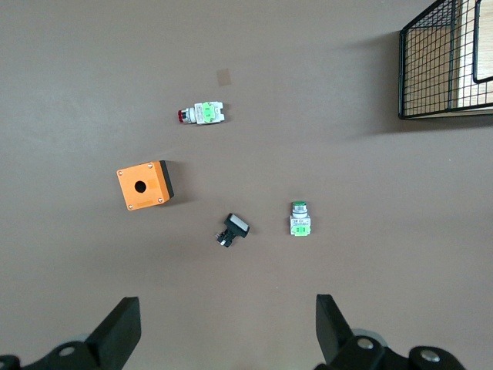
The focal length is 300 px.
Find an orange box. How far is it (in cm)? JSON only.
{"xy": [144, 183], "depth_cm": 53.8}
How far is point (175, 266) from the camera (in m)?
0.625
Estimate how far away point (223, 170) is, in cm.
58.6
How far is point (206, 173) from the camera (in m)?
0.589
